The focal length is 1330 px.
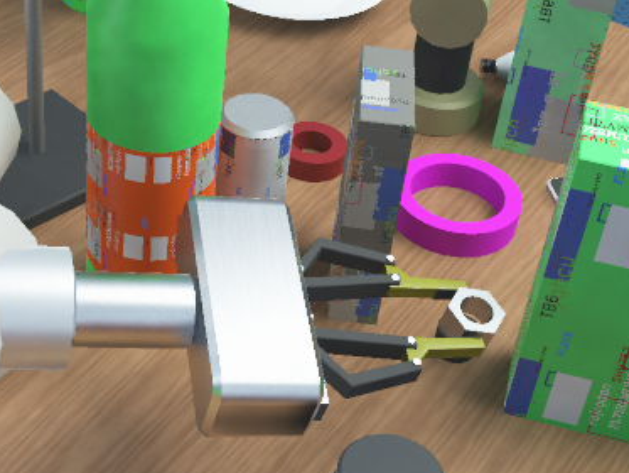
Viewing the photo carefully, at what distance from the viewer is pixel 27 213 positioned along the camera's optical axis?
0.989 meters

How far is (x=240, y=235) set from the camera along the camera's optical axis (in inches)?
29.90

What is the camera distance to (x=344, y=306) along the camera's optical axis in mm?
949

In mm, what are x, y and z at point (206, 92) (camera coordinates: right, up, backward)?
(-67, 89, -821)

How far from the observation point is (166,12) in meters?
0.778

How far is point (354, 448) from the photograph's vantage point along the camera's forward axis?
0.714m

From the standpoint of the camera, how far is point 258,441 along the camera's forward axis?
0.861 meters

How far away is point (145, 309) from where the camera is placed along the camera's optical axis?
0.720 metres

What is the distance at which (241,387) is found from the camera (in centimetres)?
69.5

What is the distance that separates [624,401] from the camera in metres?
0.874
